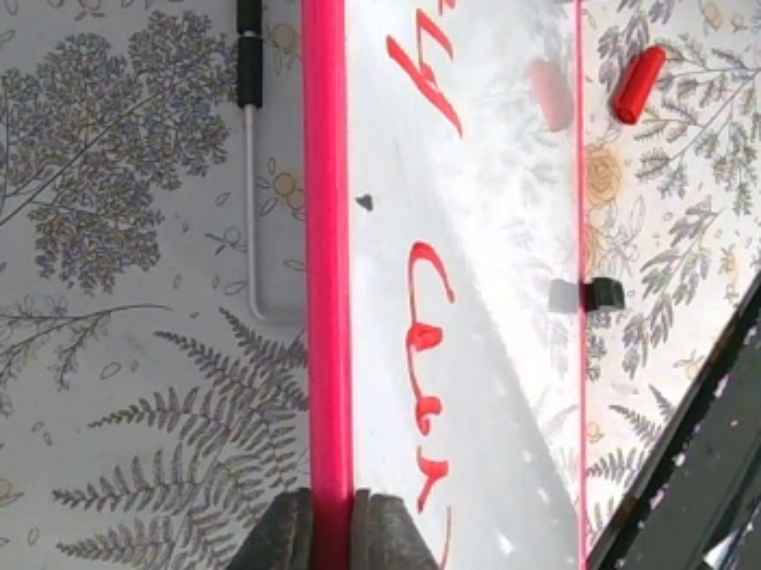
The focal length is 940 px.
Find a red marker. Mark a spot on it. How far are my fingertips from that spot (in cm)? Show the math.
Where the fingertips would meet: at (344, 517), depth ≈ 14.9 cm
Red marker: at (638, 85), depth ≈ 46.0 cm
Ahead = object depth − fingertip depth = 46.0 − 14.9 = 31.1 cm
Right of the fingertips ≈ 14.1 cm
Down from the fingertips ≈ -17.4 cm
Distance = √(ahead² + right² + down²) = √(31.1² + 14.1² + (-17.4)²) = 38.3 cm
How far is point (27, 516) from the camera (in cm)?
34.1
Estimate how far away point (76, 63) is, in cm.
34.5
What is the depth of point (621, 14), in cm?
46.3
